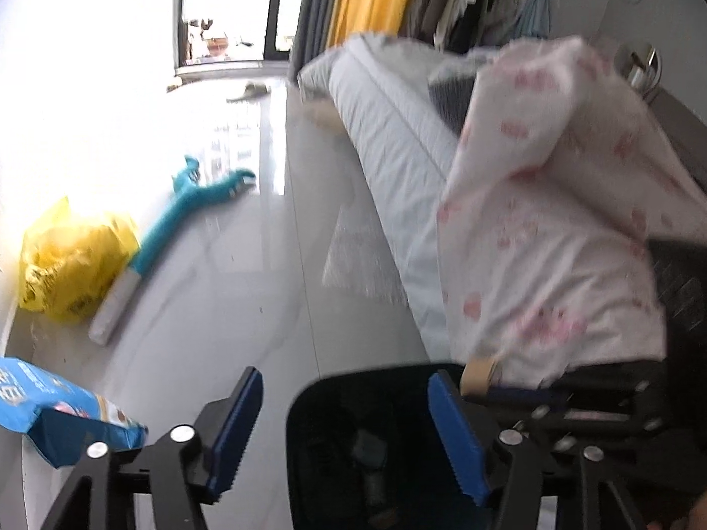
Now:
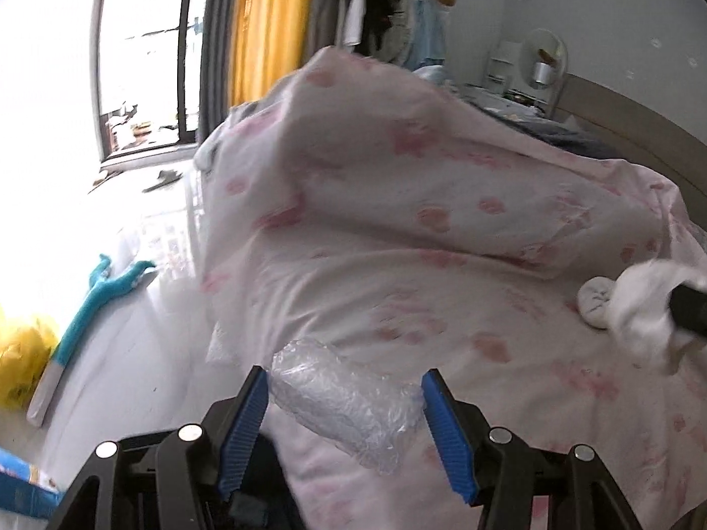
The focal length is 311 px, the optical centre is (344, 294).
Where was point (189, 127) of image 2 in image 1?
[279, 47]
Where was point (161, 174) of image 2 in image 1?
[249, 87]
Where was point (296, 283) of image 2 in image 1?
[571, 242]
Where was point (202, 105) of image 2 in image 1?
[300, 28]
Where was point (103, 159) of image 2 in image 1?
[178, 66]
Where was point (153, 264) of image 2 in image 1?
[252, 174]
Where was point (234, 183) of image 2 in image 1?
[507, 126]
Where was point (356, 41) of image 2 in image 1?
out of view
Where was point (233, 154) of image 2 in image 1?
[503, 98]
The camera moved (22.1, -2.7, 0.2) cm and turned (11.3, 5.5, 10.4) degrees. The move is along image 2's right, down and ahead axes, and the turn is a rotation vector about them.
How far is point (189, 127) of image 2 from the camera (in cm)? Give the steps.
Same point in image 1: (279, 47)
Lens distortion: too large to triangulate
Depth by eye ≈ 173.2 cm
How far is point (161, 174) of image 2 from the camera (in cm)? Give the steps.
Same point in image 1: (249, 87)
Lens distortion: too large to triangulate
Depth by eye ≈ 142.1 cm
